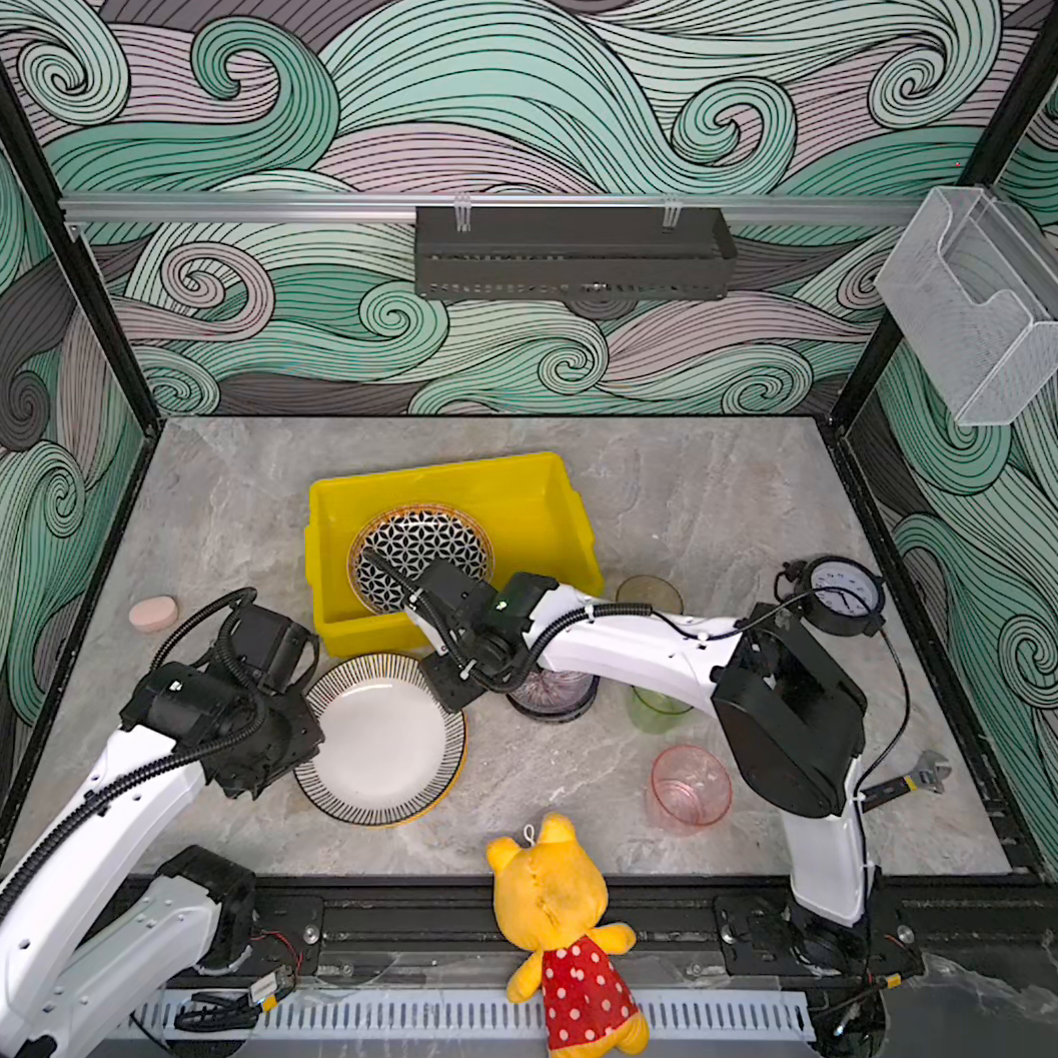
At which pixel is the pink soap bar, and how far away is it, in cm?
(143, 617), 97.9 cm
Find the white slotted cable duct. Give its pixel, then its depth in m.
(726, 1015), 0.712 m
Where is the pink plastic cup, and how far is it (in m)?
(688, 794), 0.837 m
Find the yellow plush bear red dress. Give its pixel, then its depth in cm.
(552, 897), 70.3 cm
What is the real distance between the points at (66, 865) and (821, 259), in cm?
111.7
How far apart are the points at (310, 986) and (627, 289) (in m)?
0.852
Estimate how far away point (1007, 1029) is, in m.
0.703
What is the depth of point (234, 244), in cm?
103.3
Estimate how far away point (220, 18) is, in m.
0.817
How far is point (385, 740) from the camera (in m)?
0.894
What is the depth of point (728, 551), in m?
1.065
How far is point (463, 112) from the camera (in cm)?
89.0
